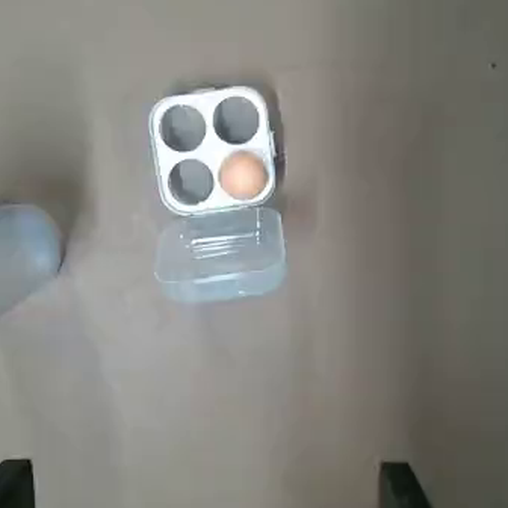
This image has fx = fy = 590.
> Is the egg box at column 224, row 253 at a distance of less than 0.82 m from the tips of the gripper fingers?
A) Yes
B) No
A) Yes
